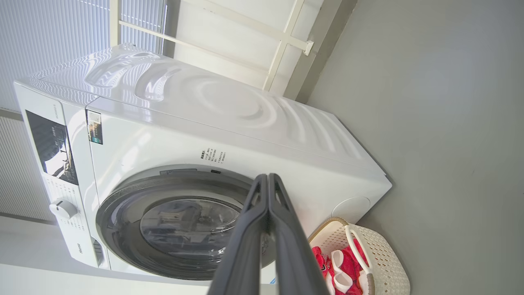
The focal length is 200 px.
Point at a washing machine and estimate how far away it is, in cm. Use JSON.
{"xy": [157, 135], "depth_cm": 39.8}
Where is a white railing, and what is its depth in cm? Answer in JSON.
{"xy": [283, 36], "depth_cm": 114.1}
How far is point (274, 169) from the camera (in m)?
0.463
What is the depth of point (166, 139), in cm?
40.4
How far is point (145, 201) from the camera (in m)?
0.457
